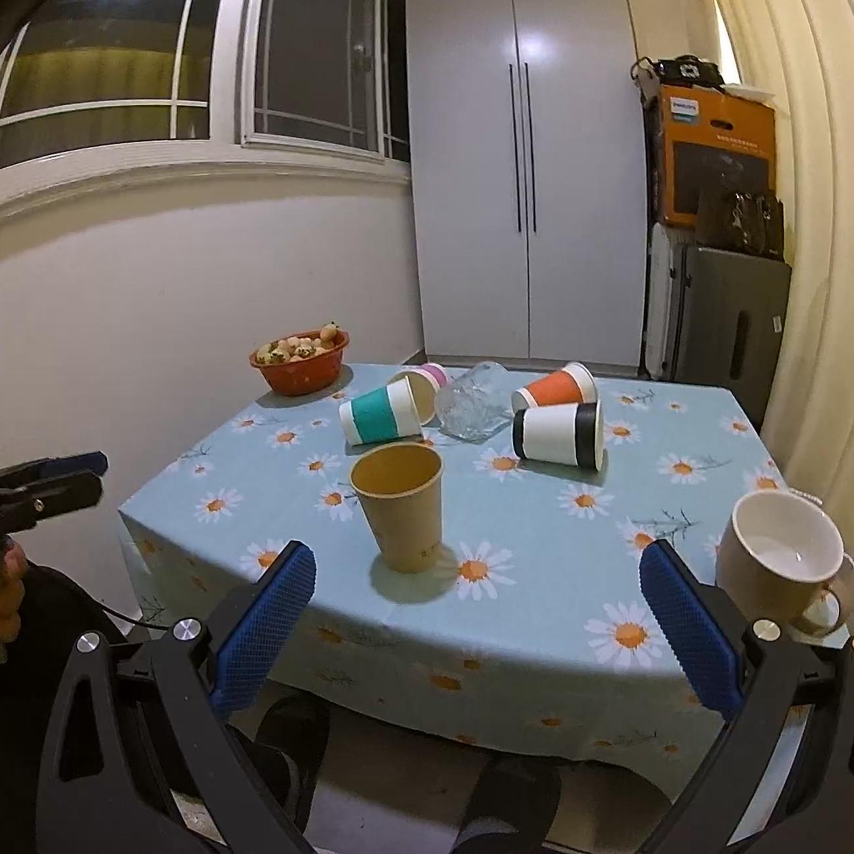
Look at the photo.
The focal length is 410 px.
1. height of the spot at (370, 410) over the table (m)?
0.050
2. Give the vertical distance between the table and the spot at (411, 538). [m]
0.041
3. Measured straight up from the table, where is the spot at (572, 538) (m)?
0.000
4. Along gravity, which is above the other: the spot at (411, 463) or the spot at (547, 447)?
spot at (411, 463)
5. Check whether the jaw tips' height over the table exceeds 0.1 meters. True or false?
true
